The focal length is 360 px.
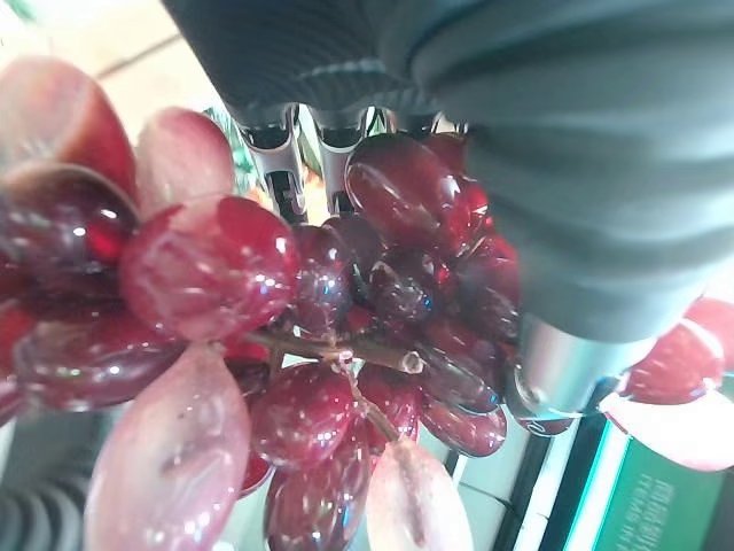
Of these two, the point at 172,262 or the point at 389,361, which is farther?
the point at 389,361

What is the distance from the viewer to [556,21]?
0.112ft

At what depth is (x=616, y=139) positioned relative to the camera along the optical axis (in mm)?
38

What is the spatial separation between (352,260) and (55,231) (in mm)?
60

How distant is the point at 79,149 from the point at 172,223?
1.23 inches

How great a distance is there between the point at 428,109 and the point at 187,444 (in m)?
0.085

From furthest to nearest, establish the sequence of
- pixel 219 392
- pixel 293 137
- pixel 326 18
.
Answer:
pixel 293 137 > pixel 219 392 > pixel 326 18

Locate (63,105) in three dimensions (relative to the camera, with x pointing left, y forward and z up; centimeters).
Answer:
(6.5, 7.4, 4.0)

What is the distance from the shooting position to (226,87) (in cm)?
6.9

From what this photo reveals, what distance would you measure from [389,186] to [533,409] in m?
0.061

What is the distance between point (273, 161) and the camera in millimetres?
106

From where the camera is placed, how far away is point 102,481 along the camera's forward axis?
0.061 m

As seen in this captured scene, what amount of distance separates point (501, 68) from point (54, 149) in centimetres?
8.7

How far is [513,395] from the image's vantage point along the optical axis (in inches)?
3.26

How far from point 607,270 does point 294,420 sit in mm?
66

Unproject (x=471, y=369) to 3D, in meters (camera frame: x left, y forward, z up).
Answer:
(-0.024, 0.088, -0.017)

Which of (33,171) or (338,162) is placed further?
(338,162)

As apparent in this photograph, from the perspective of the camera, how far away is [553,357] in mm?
65

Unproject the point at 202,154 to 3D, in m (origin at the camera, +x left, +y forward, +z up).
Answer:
(0.038, 0.078, 0.031)

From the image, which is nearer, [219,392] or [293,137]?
[219,392]

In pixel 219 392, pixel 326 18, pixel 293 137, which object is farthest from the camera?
pixel 293 137

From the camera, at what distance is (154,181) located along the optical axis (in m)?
0.075

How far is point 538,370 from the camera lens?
2.74 inches
